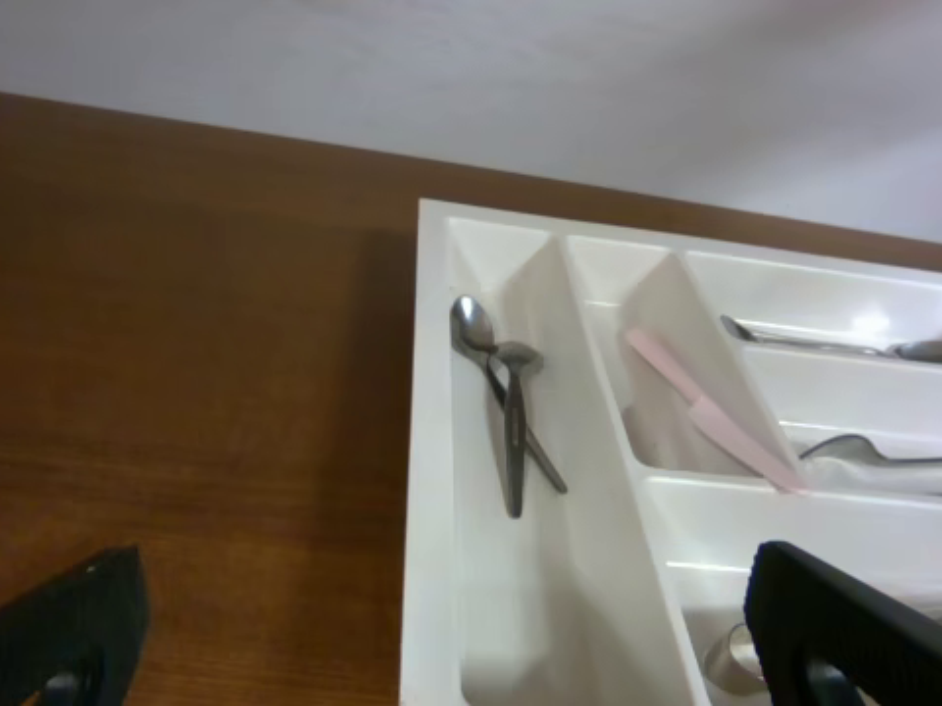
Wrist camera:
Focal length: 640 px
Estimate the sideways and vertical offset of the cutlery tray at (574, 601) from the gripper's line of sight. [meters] right 0.053 meters and down 0.141 meters
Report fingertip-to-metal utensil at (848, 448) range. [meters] ~0.334 meters
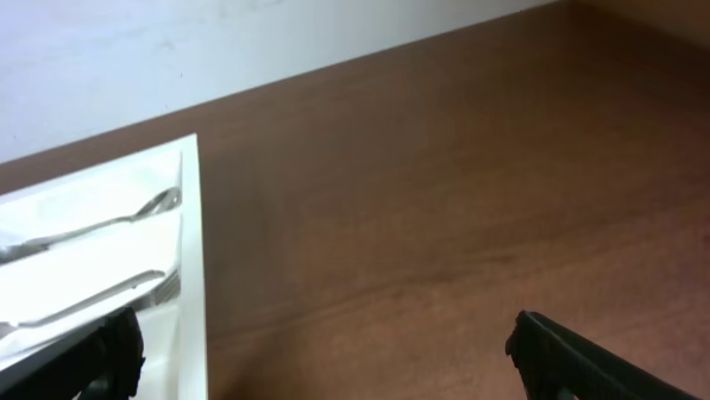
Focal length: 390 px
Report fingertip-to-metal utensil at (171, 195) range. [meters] ~0.356 meters
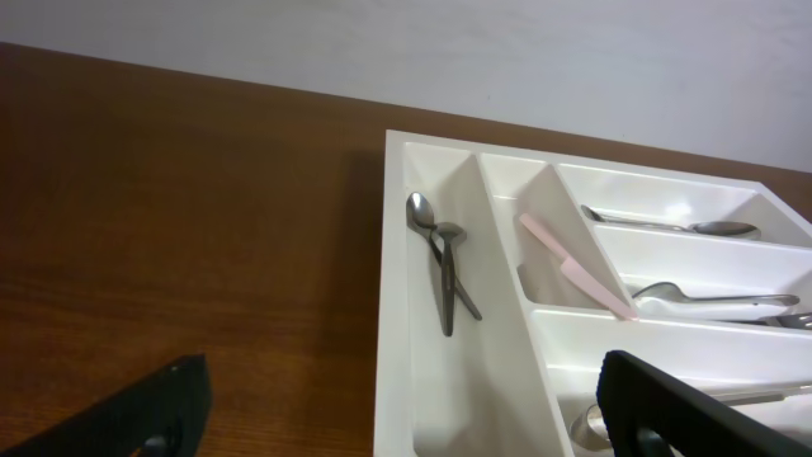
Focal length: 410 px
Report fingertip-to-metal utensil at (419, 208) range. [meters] ~0.297 meters
